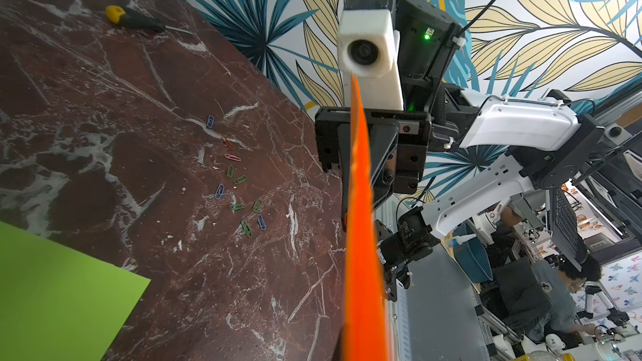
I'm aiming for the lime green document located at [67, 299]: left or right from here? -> Looks like left.
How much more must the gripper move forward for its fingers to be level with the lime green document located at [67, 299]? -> Around 92 mm forward.
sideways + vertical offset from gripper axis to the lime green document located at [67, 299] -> The gripper should go 248 mm left and 89 mm down.
